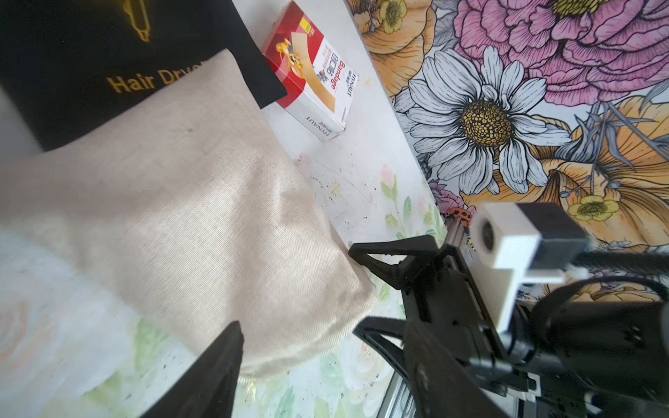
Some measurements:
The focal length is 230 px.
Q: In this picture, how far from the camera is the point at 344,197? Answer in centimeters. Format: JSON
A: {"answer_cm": 37.0}
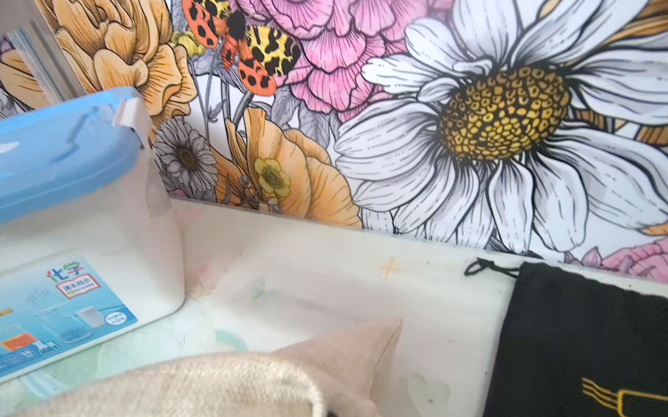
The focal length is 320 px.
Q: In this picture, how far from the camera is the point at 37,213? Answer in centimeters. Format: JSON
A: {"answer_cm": 21.7}
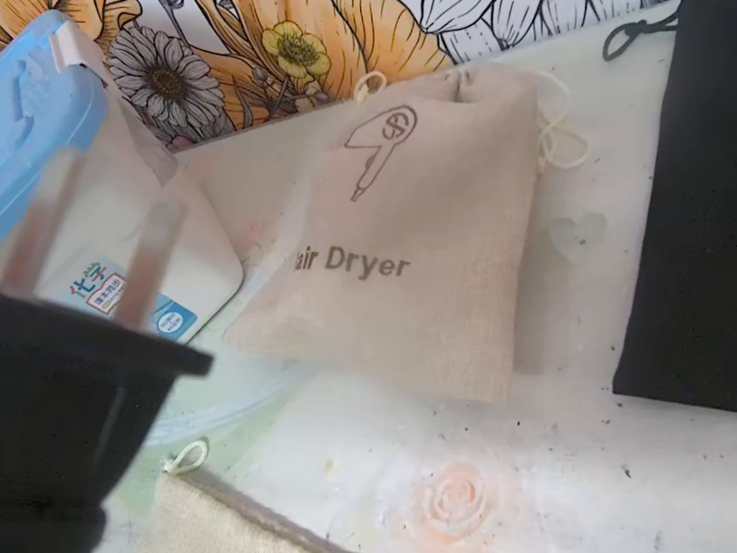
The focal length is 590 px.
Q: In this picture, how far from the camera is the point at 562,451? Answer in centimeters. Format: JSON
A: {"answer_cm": 28.2}
